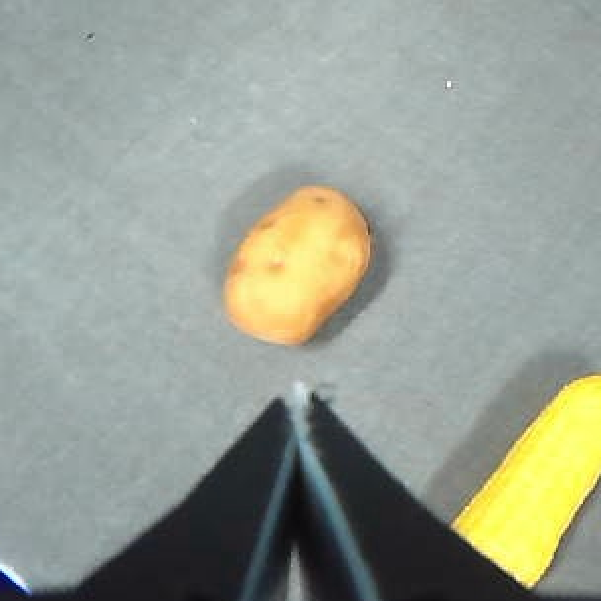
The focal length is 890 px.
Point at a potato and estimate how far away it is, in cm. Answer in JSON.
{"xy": [299, 261], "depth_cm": 44.5}
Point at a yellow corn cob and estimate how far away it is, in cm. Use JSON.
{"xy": [524, 509], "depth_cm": 41.1}
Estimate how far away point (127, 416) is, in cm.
46.5
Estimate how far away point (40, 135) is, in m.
0.53
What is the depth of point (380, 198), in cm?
52.0
